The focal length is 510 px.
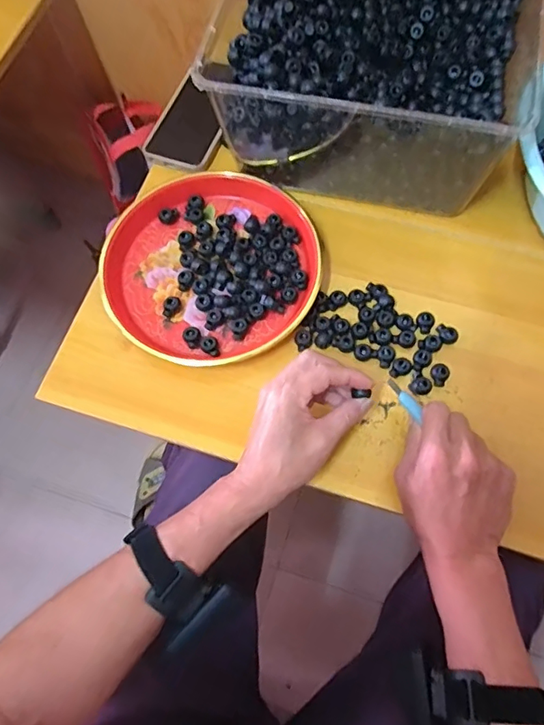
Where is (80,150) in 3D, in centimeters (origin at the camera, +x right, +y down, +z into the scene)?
(-37.8, -41.9, 101.2)

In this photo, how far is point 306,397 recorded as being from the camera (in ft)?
1.30

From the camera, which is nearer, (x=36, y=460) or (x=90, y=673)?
(x=90, y=673)

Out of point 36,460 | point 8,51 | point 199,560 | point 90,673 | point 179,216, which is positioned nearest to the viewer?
point 90,673

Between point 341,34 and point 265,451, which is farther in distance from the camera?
point 341,34

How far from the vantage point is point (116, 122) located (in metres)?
0.91

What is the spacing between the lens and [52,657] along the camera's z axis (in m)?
0.33

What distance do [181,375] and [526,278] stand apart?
0.36m

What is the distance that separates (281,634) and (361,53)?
32.33 inches

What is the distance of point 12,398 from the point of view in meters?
0.98

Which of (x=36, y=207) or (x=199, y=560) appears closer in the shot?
(x=199, y=560)

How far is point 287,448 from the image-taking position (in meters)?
0.40

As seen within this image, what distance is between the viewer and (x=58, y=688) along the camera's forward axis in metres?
0.33

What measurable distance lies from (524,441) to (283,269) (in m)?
0.28

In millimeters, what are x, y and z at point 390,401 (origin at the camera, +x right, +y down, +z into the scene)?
(112, 36, 476)

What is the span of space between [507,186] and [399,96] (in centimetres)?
14.9

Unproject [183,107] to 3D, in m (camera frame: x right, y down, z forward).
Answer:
(-0.102, -0.296, 0.591)

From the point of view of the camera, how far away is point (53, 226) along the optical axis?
1.08 m

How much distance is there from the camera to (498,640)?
0.35 metres

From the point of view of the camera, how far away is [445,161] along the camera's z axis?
459 mm

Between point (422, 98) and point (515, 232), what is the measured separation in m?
0.17

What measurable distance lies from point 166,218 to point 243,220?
0.270 ft

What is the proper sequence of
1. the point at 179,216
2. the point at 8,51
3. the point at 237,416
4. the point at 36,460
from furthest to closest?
1. the point at 36,460
2. the point at 8,51
3. the point at 179,216
4. the point at 237,416
